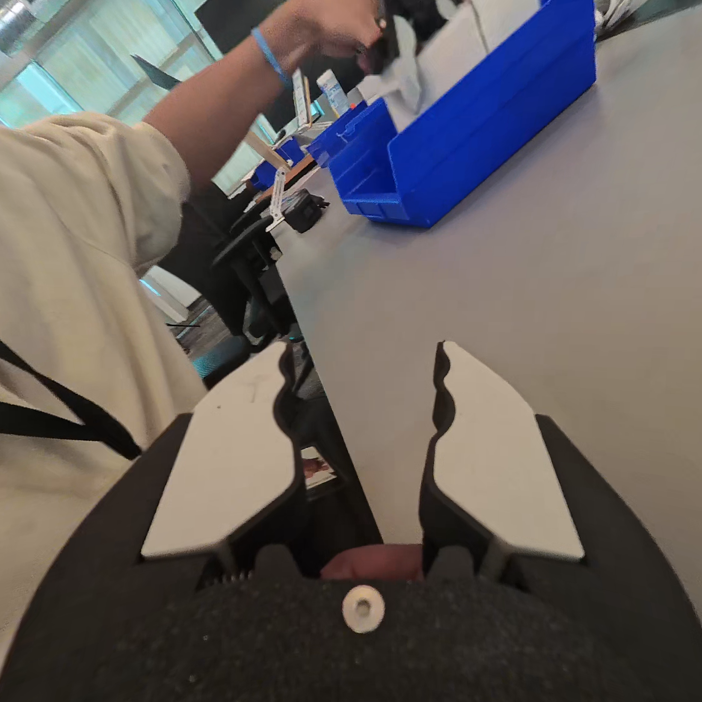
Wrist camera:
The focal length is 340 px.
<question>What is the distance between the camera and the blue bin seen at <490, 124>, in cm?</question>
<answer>38.0</answer>
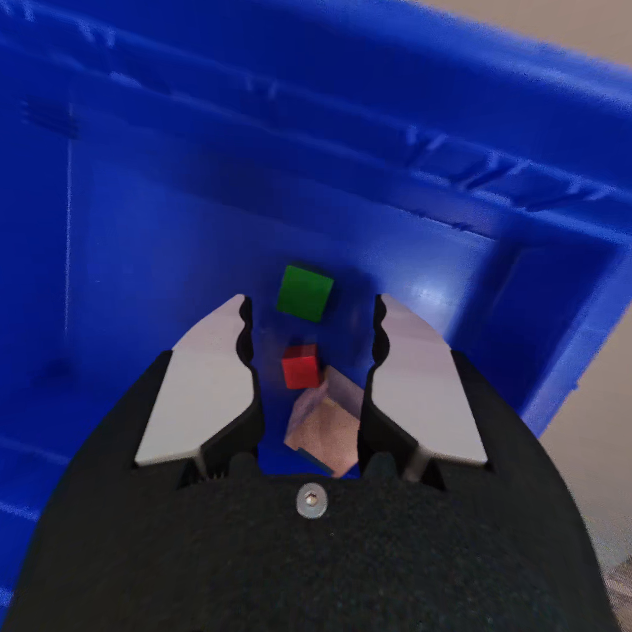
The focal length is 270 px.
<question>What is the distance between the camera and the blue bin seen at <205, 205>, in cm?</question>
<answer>15.5</answer>
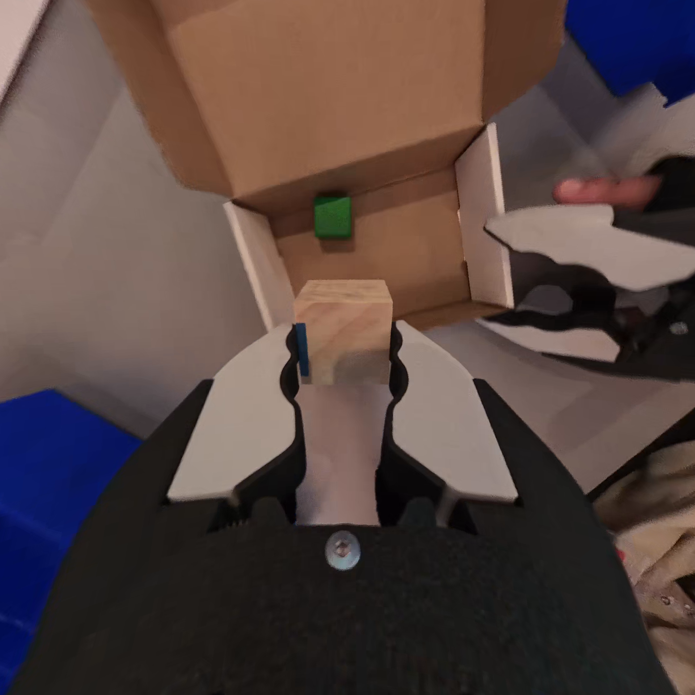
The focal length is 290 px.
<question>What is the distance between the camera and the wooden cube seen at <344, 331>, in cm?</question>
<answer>11.9</answer>
